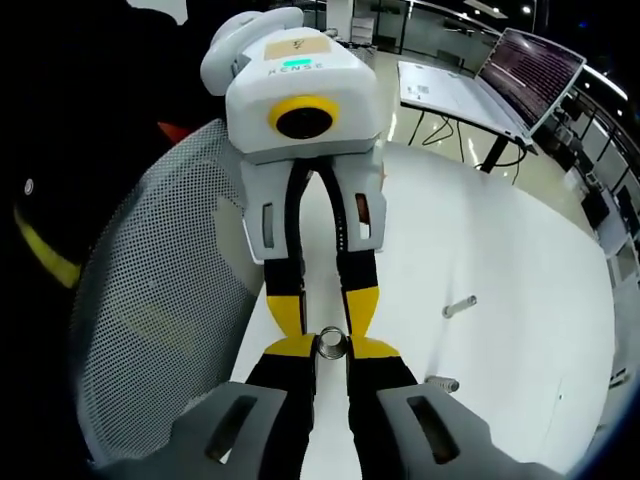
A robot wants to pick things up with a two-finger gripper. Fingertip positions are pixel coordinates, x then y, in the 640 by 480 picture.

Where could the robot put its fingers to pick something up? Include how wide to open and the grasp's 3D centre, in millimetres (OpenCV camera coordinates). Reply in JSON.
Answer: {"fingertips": [[447, 296], [469, 317]], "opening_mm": 40, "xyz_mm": [153, 74, 206]}

